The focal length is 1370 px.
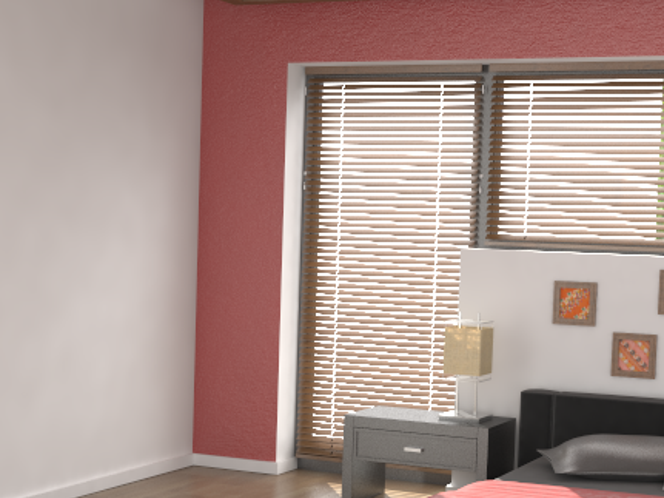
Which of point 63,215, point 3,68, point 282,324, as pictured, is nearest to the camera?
point 3,68

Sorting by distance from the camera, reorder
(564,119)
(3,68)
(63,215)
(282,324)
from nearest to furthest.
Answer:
(3,68) < (63,215) < (564,119) < (282,324)

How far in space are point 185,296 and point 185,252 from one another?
0.23 m

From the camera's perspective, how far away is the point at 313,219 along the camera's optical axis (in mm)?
7166

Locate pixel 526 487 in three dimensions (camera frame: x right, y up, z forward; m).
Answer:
(0.72, -0.88, 5.00)

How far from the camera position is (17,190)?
5858 millimetres

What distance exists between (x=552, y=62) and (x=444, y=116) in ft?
1.96

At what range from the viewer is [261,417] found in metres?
7.05

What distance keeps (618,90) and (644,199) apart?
0.53m

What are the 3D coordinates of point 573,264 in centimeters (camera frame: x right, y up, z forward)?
(111, -7, 625)

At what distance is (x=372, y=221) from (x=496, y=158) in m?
0.73

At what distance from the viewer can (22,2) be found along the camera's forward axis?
5.86 metres

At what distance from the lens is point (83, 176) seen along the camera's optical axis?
629 centimetres

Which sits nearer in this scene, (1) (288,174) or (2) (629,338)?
(2) (629,338)

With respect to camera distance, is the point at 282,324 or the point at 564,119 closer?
the point at 564,119

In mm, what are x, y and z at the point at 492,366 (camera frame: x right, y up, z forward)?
(757, -553, 6409)

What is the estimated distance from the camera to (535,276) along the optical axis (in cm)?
632

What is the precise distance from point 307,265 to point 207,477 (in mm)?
1202

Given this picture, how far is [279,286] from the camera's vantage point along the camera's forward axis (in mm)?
7004

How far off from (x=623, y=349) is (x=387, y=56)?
1.85 meters

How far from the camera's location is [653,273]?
240 inches

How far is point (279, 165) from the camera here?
23.0 ft

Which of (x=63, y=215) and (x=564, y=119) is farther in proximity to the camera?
(x=564, y=119)
